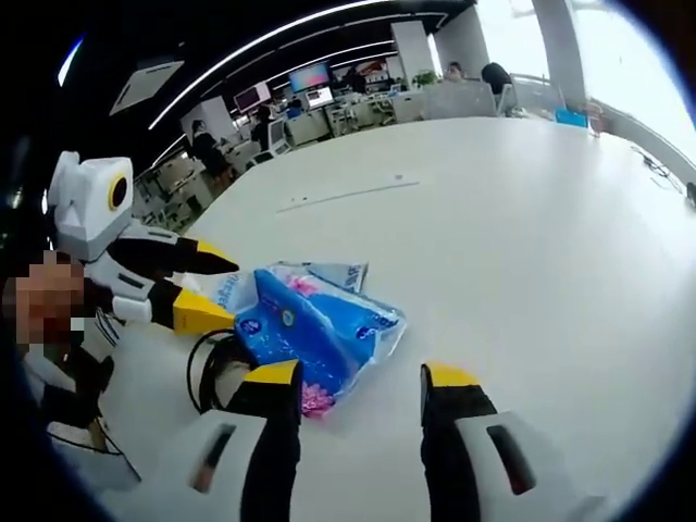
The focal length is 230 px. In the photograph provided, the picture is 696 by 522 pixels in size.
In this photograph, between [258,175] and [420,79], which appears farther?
[420,79]

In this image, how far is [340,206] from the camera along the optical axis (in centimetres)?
39.8

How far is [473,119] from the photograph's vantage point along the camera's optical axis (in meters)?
0.705

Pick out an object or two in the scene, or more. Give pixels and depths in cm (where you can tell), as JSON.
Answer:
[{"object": "pack", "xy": [321, 326], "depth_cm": 16.1}, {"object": "cable", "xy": [207, 375]}]

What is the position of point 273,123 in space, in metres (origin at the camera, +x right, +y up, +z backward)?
(-1.079, 1.791, -2.374)

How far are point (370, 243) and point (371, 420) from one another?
0.698 ft

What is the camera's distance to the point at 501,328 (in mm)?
168

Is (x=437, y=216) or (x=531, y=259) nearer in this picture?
(x=531, y=259)

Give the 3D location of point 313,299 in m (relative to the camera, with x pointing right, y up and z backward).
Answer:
(-0.042, -0.033, -0.209)

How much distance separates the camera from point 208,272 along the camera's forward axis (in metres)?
0.190

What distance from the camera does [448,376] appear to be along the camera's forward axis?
0.089 metres

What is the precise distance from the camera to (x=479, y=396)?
0.072m

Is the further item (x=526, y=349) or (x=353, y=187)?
(x=353, y=187)

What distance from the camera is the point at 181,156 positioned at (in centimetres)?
370.8

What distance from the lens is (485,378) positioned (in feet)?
0.473

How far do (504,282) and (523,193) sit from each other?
206 mm

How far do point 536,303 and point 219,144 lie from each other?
3.820 metres

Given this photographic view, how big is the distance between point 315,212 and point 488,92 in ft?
4.739
